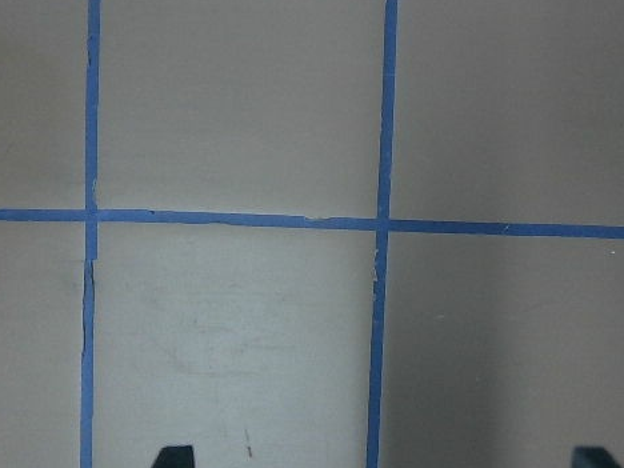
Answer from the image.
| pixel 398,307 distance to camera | 50.6 cm |
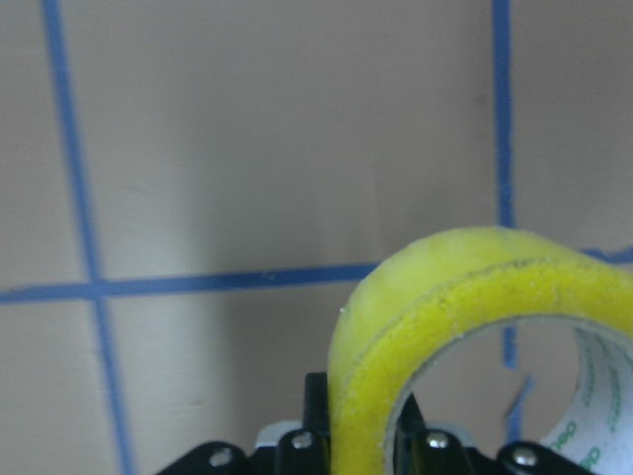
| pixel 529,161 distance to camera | 31.1 cm |
